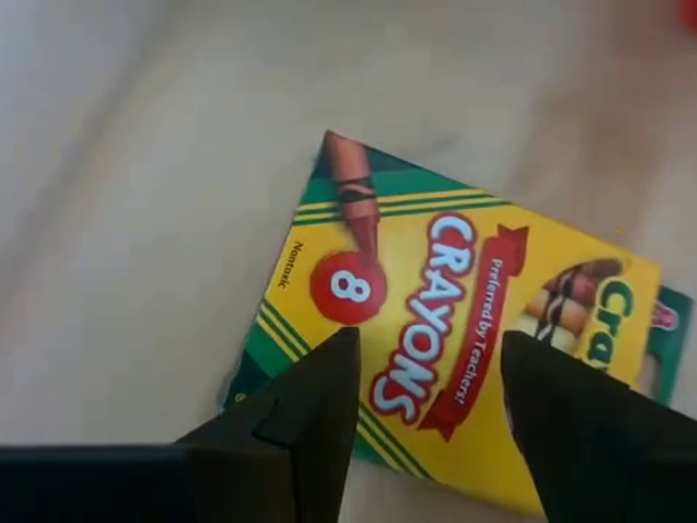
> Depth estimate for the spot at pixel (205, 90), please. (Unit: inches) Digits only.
4.0
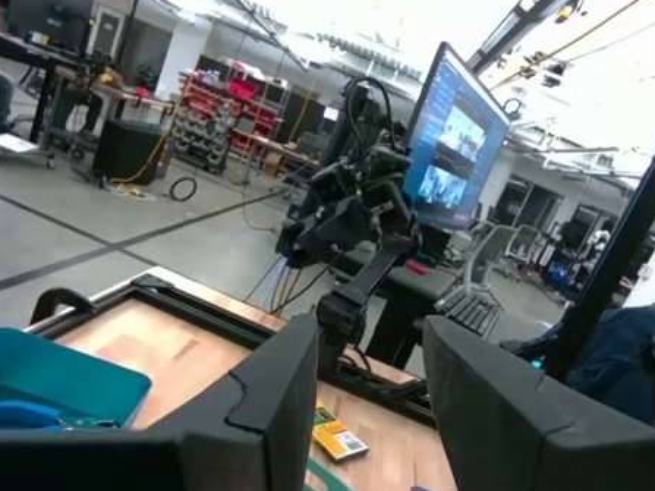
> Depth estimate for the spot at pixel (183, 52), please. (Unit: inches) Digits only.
184.4
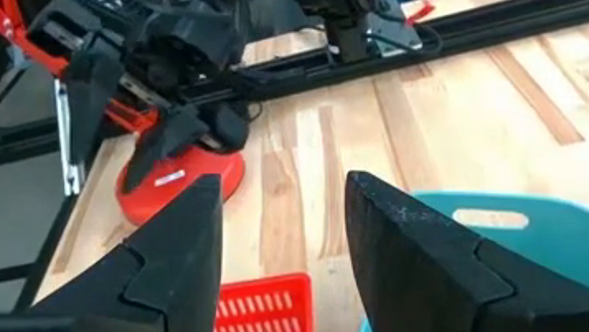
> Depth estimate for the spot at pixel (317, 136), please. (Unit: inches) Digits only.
24.3
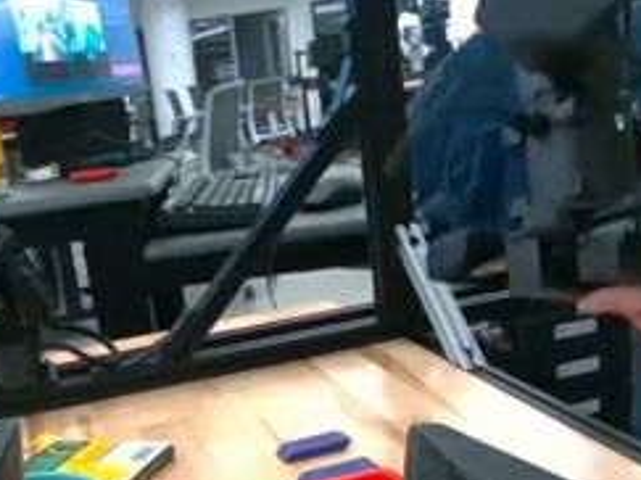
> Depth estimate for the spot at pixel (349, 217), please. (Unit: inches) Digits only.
35.2
